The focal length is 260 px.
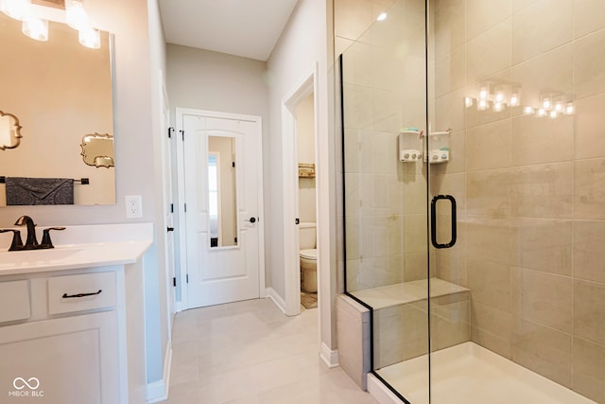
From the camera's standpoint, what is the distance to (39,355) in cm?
94

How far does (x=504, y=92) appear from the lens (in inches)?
68.4

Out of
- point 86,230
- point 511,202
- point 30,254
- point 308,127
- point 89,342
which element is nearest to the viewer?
point 89,342

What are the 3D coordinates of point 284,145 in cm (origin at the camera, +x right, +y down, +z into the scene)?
(-19, -57, 261)

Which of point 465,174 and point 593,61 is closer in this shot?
point 593,61

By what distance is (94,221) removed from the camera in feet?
4.81

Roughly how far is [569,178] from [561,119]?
1.09ft

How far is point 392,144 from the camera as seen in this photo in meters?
1.93

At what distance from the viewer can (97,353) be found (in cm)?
101

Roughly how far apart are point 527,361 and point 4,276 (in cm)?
268

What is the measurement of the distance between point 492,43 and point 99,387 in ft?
9.46

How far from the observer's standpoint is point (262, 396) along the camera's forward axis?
1.56 m

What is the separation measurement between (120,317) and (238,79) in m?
2.68

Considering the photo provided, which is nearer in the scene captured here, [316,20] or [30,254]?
[30,254]

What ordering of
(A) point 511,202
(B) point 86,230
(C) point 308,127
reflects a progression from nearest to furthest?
(B) point 86,230, (A) point 511,202, (C) point 308,127

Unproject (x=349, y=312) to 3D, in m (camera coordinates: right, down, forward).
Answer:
(0.31, 0.73, 1.71)

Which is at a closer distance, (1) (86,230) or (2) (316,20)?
(1) (86,230)

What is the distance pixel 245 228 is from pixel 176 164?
1.02 meters

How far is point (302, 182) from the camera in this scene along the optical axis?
12.0 feet

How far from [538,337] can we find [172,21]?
3708 millimetres

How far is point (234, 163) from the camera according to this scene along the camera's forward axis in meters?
2.98

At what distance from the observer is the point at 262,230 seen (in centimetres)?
308

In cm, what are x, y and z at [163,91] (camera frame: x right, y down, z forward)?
(-115, -92, 214)
